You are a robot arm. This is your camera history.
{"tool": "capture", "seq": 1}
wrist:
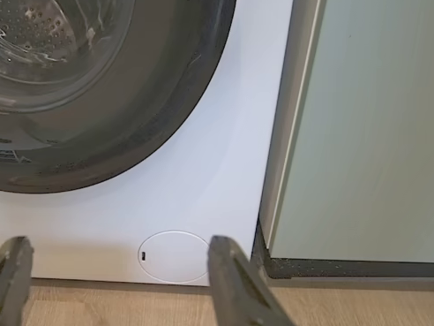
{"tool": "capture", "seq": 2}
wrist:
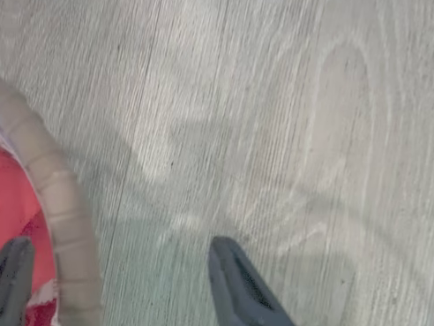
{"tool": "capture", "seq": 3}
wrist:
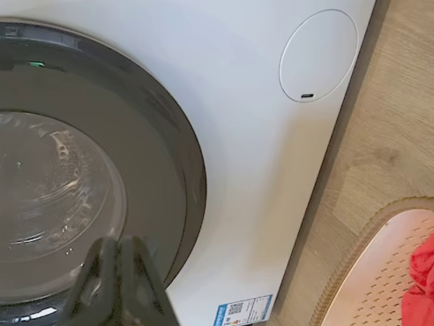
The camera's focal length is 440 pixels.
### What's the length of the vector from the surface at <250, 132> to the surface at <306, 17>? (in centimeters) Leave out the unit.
15.1

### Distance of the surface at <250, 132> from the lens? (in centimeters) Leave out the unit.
59.9

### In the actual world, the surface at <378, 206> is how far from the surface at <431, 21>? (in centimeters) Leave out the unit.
23.5

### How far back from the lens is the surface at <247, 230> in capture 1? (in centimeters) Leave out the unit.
64.4

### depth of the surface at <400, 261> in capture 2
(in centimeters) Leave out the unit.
26.9

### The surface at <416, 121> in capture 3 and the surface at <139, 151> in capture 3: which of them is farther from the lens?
surface at <416, 121> in capture 3

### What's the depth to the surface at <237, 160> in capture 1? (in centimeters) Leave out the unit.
57.4

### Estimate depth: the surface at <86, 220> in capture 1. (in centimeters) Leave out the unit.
60.7

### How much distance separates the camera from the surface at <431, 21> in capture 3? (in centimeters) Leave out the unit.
56.1

